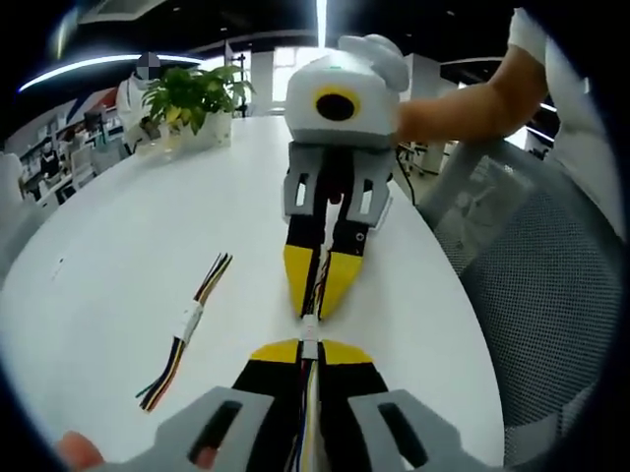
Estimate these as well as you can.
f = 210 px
In this picture, how far from the camera is pixel (267, 289)? (Unit: inches) Reply in plain English.
I'd estimate 6.7 in.
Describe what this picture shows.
Two grippers with yellow-and-black fingertips hold a wired white connector over a white table in an office, with another wire bundle lying nearby, green leaves in the background and a mesh chair on the right.
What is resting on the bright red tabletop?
The tabletop is white, with a bundle of wires on it.
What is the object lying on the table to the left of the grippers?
It is a short bundle of colored wires joined by a white connector.
